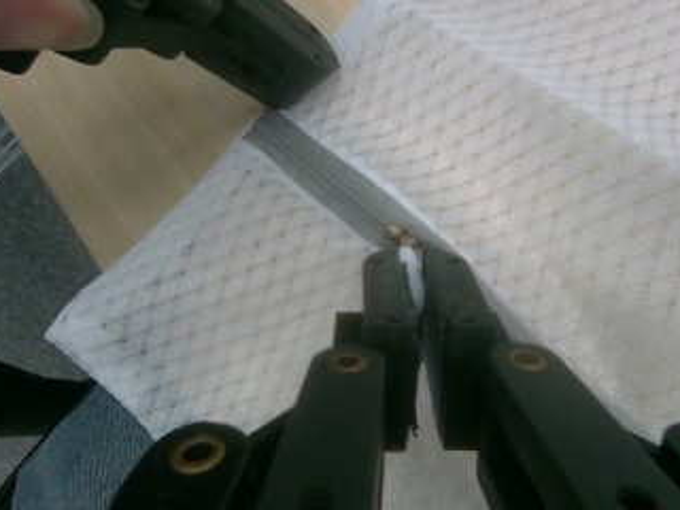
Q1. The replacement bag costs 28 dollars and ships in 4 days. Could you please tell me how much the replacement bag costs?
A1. 28 dollars

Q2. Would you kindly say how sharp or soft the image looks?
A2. Somewhat soft and low-resolution

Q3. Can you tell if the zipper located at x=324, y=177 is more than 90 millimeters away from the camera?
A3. Yes.

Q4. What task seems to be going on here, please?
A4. Opening or closing a zipper

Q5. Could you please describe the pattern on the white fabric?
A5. A diamond-like mesh pattern

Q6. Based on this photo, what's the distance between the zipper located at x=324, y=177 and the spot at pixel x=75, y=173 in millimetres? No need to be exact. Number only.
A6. 100

